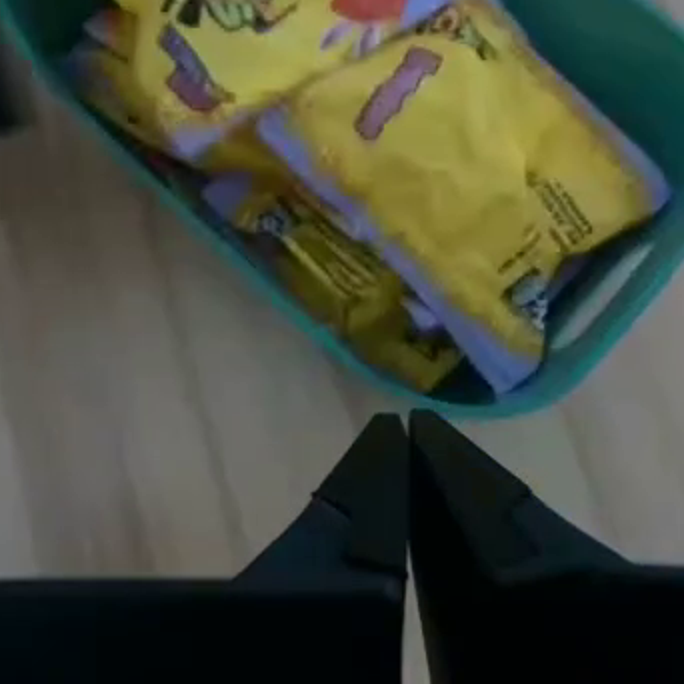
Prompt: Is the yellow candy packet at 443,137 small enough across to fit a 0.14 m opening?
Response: yes

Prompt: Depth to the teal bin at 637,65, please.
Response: 0.156 m

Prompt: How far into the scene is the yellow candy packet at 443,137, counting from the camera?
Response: 0.134 m

